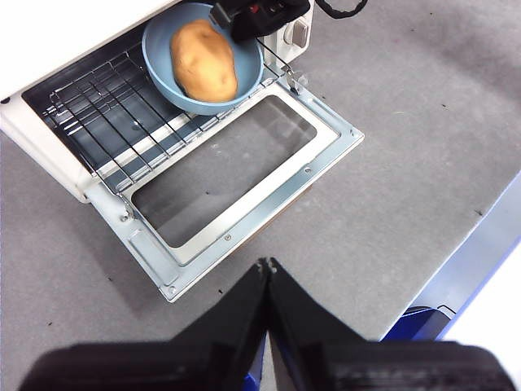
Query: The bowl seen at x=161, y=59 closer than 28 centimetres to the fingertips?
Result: No.
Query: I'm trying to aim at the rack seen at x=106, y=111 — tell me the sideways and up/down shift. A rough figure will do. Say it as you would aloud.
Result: Left twenty-one centimetres, up zero centimetres.
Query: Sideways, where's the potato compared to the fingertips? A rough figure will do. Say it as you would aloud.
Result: Left seven centimetres.
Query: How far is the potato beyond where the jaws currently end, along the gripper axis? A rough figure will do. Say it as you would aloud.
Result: Thirty-one centimetres.
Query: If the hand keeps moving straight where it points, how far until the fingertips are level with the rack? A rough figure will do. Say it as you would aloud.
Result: Thirty-nine centimetres.
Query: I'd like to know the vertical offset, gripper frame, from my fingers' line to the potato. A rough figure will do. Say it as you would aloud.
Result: Up seven centimetres.
